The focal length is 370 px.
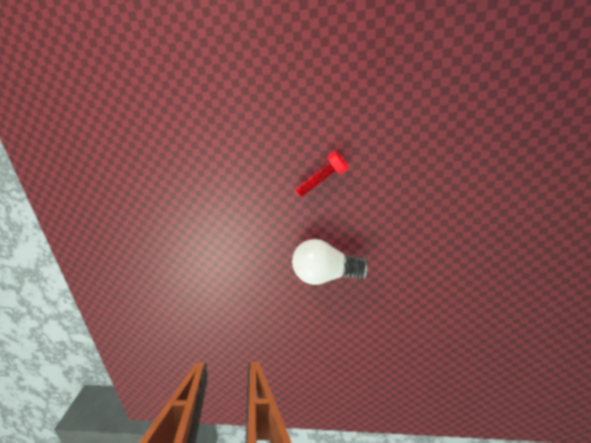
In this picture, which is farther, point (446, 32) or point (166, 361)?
point (166, 361)

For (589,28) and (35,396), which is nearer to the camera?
(589,28)

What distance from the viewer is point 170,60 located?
359 millimetres

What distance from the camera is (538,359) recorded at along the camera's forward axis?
0.499 meters

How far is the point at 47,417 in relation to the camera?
1.746 meters

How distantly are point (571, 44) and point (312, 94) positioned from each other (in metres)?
0.221

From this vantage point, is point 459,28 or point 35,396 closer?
point 459,28

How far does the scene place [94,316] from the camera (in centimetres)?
52.9

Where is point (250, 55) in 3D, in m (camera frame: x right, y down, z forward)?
(-0.045, -0.161, 0.354)

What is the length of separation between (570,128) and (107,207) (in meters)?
0.501

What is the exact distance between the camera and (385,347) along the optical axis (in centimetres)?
51.0

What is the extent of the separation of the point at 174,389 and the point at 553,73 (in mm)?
637

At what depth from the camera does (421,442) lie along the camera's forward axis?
1569 mm

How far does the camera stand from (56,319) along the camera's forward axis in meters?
1.424

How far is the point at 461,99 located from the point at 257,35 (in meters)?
0.200

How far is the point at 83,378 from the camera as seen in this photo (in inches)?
62.20

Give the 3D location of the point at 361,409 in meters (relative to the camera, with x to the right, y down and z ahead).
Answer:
(0.097, 0.285, 0.570)

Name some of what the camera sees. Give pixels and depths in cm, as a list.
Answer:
- bulb (325, 263): 40.3 cm
- bolt (323, 174): 38.7 cm
